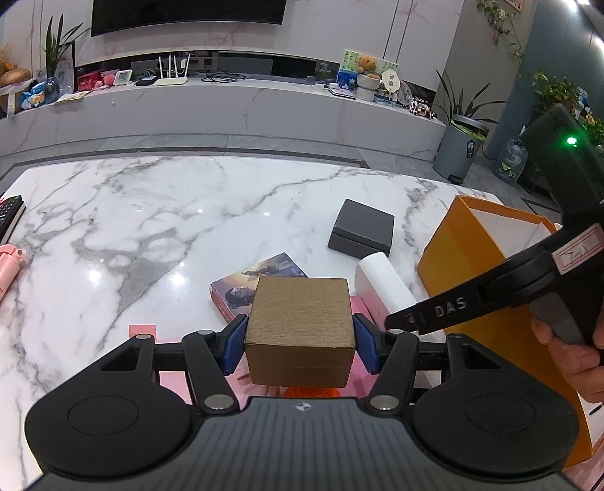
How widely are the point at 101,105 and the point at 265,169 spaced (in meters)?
1.541

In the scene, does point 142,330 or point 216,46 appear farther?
point 216,46

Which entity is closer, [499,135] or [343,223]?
[343,223]

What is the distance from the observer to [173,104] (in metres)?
1.316

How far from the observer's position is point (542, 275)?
89 millimetres

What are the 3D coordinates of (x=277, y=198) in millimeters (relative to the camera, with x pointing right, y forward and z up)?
(-37, 402, 77)

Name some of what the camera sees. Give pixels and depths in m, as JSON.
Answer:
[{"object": "brown box", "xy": [300, 325], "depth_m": 0.127}, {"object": "orange box", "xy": [464, 264], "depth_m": 0.256}, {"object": "dark grey box", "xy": [361, 229], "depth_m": 0.328}, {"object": "picture book", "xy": [243, 288], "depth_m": 0.249}, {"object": "white box", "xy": [385, 283], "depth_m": 0.241}, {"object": "marble table", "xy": [151, 212], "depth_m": 0.335}]

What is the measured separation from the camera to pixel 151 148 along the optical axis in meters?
1.307

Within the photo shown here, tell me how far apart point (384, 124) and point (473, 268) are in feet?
5.255

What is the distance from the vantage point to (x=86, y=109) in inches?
46.03

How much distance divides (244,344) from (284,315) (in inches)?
0.96

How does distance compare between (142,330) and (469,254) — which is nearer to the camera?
(142,330)

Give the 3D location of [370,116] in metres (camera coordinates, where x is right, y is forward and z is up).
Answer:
(0.407, 1.543, 0.820)

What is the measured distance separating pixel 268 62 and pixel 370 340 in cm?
185.8

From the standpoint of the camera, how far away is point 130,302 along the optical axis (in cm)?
23.7

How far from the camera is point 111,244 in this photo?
0.930 ft

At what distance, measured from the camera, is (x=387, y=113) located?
5.019 ft

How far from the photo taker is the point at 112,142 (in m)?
1.321
